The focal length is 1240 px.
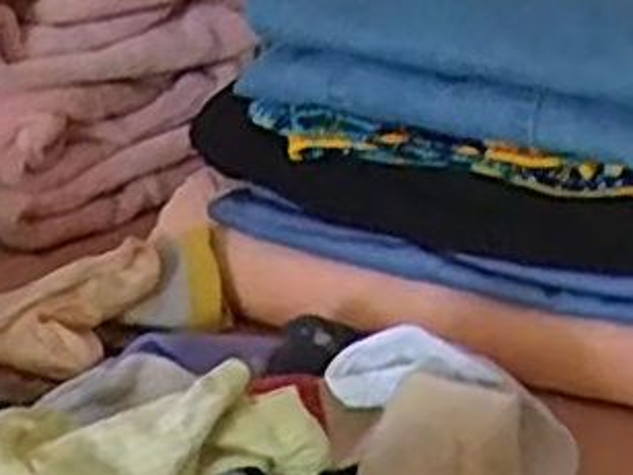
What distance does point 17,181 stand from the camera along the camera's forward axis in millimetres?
677

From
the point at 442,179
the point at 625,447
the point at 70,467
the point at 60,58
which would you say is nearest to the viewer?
the point at 70,467

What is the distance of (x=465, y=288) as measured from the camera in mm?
579

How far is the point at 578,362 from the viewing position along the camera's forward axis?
0.563 meters

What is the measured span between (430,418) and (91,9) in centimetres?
34.6

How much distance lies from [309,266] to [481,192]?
0.093 metres

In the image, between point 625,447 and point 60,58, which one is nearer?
point 625,447

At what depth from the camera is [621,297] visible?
55.3cm

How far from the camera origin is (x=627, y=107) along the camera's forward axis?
538 mm

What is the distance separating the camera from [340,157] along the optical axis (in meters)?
0.616

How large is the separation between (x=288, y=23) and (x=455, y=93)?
94 millimetres

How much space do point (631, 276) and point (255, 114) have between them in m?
0.210

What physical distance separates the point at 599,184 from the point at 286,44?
16.7cm

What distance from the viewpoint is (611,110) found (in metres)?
0.540

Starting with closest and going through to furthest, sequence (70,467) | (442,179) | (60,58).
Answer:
(70,467)
(442,179)
(60,58)

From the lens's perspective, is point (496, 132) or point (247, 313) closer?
point (496, 132)

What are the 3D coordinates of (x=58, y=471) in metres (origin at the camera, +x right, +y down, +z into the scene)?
(-0.085, 0.077, 0.419)

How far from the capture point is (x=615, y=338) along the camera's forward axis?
55.5 centimetres

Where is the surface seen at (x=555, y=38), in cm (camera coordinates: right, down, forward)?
(10.9, -9.1, 55.9)

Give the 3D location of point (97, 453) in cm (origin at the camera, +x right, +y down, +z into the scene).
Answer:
(-7.5, 7.4, 43.4)

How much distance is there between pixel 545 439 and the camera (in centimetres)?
49.4

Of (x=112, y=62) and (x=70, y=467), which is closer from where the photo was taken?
(x=70, y=467)

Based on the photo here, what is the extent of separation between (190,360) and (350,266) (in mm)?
102
